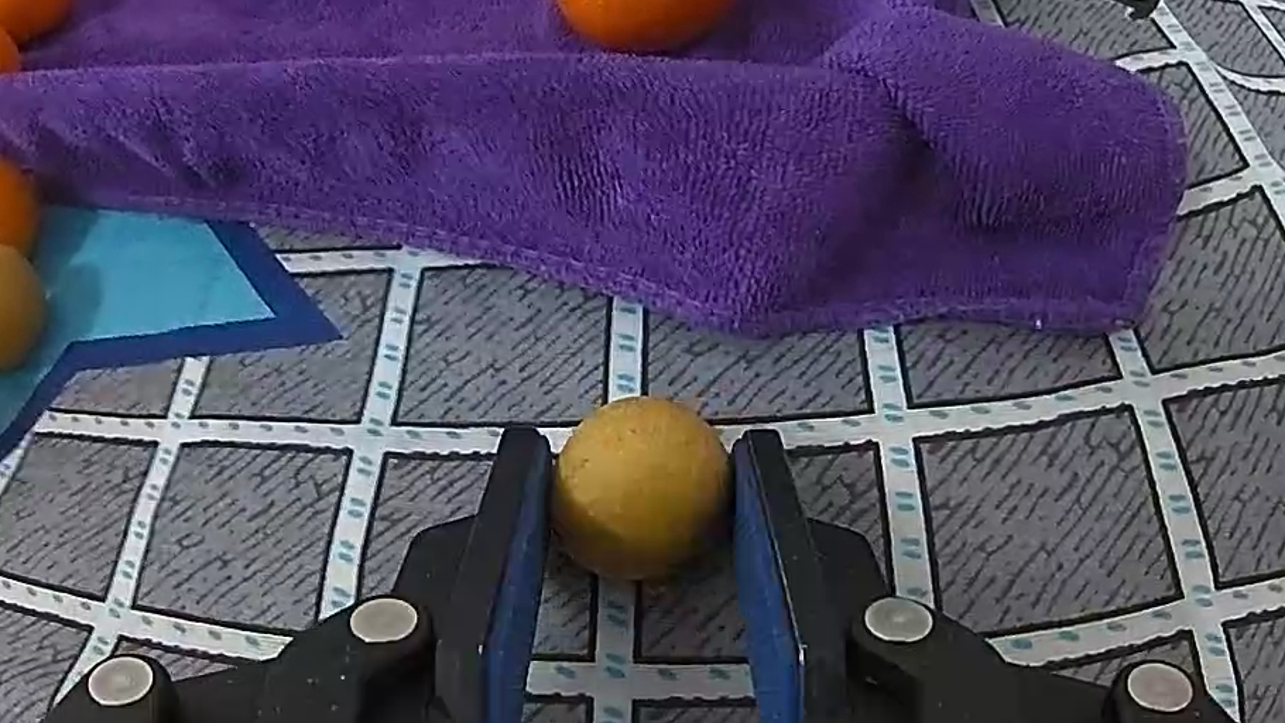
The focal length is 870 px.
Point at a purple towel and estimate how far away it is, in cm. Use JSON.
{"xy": [312, 27], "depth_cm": 21.8}
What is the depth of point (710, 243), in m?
0.140
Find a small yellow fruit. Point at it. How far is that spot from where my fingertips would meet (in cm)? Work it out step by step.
Where the fingertips would meet: at (647, 474), depth ≈ 12.9 cm
Small yellow fruit: at (641, 486), depth ≈ 10.7 cm
Ahead = object depth − fingertip depth = 10.7 − 12.9 = -2.2 cm
Right of the fingertips ≈ -0.1 cm
Down from the fingertips ≈ -0.5 cm
Total distance = √(ahead² + right² + down²) = √((-2.2)² + (-0.1)² + (-0.5)²) = 2.3 cm
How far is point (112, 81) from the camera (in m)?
0.160
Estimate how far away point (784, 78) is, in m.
0.132
